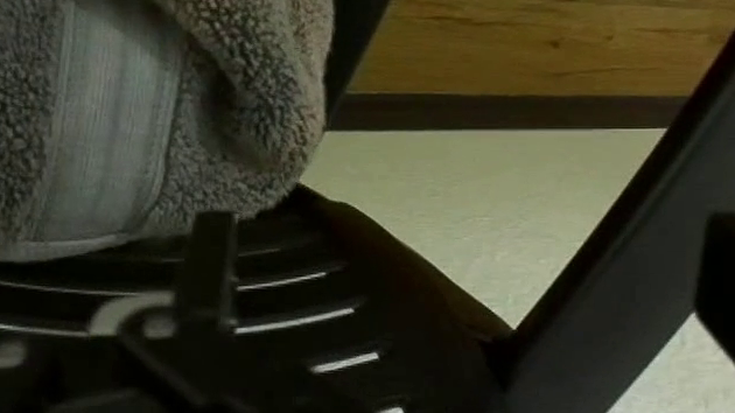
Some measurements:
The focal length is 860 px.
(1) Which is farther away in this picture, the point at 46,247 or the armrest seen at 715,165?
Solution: the armrest seen at 715,165
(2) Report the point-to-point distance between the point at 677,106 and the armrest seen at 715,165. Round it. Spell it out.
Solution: ninety-five centimetres
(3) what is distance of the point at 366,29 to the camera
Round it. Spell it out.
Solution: forty-nine centimetres
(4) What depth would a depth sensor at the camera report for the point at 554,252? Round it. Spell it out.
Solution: seventy-eight centimetres
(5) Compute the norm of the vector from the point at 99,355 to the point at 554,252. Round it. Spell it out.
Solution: sixty-nine centimetres
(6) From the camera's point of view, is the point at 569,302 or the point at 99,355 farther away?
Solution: the point at 569,302
